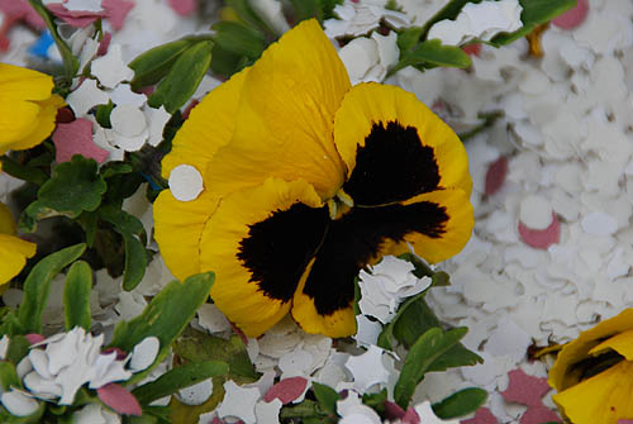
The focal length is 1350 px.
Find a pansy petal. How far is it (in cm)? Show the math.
Pixel: (286, 117)
Edges: (257, 184), (322, 31)
Span in the image = √((322 − 257)² + (184 − 31)²) = 166 px
Real span ≈ 2.8 cm
Distance = focal length × real span / span in the image = 1350 × 2.8 / 166 = 22.8 cm
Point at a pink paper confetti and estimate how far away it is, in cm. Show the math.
Pixel: (76, 142)
Edges: (53, 133), (109, 153)
Span in the image = √((109 − 53)² + (153 − 133)²) = 59 px
Real span ≈ 1.0 cm
Distance = focal length × real span / span in the image = 1350 × 1.0 / 59 = 22.9 cm
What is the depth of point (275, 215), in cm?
22.9
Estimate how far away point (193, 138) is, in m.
0.23
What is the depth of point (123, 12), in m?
0.27
